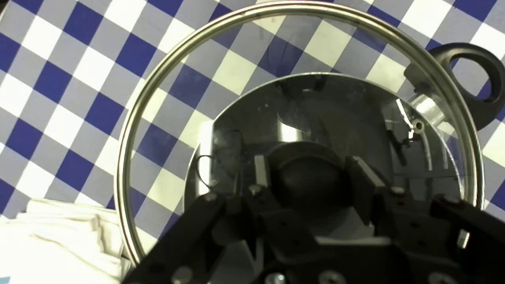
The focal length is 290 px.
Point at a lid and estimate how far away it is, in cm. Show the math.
Position in the image: (313, 98)
Edge pixels: (121, 146), (457, 90)
Size in the image = √((457 - 121)² + (146 - 90)²) = 341 px
Real size ≈ 23.0 cm
Distance = focal length · real size / size in the image = 290 · 23.0 / 341 = 19.6 cm
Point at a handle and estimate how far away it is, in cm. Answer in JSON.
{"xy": [484, 109], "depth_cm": 24.5}
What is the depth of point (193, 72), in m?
0.367
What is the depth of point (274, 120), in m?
0.205
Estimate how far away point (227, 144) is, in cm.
20.7
